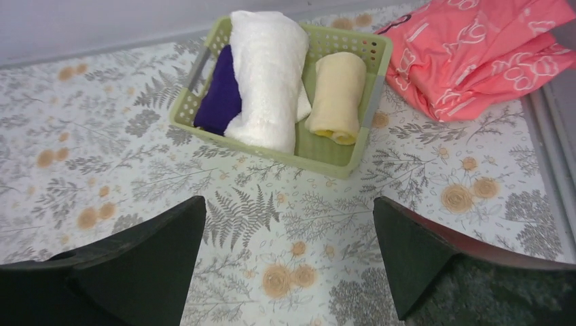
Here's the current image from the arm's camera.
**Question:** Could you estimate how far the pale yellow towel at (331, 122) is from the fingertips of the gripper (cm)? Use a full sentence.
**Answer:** Right now, the pale yellow towel at (331, 122) is 28.2 cm from the gripper tips.

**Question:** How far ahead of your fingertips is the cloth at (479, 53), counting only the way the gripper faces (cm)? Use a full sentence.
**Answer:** Depth-wise, along the approach, the cloth at (479, 53) lies in front of the fingers by 27.9 cm.

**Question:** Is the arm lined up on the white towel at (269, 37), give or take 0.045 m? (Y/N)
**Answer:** N

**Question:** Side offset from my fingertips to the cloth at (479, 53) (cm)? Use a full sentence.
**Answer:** The lateral shift required before the jaws line up with the cloth at (479, 53) is 24.8 cm to the right.

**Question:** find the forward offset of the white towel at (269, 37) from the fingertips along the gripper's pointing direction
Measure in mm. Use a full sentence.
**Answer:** The approach depth from the fingertips to the white towel at (269, 37) is about 330 mm.

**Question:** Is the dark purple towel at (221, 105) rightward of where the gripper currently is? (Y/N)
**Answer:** N

